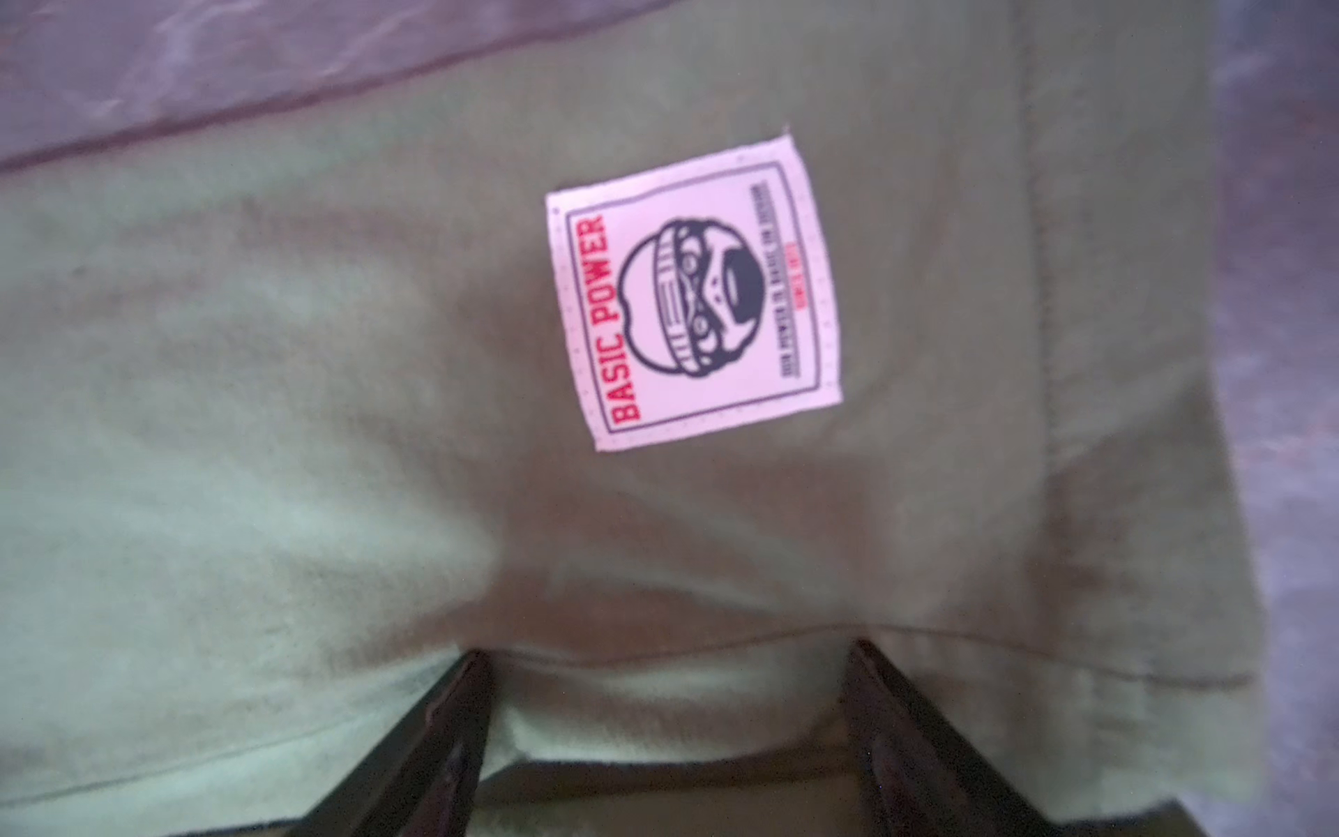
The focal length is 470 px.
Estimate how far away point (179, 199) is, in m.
0.09
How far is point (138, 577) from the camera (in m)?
0.09
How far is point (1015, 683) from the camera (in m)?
0.09
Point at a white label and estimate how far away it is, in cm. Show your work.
Pixel: (690, 254)
Edge pixels: (565, 326), (828, 266)
Size in the image = sqrt((828 - 565)^2 + (326 - 266)^2) = 270 px
True size ≈ 5.0 cm
Depth = focal length * true size / size in the image = 470 * 5.0 / 270 = 8.7 cm
